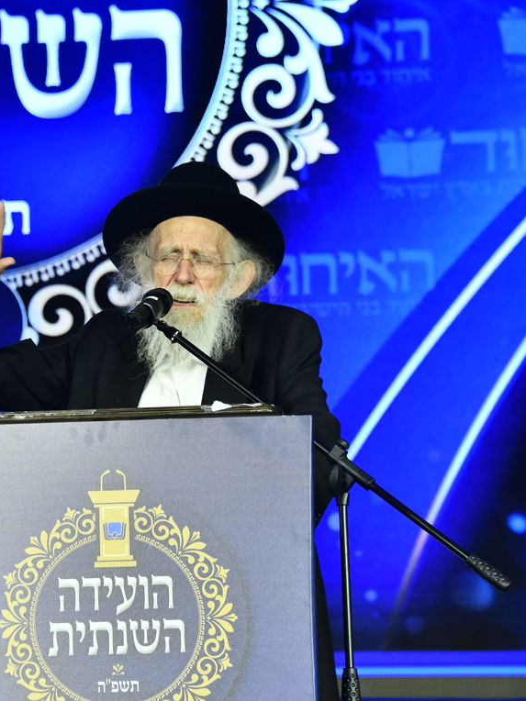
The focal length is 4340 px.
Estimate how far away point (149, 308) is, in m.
7.575
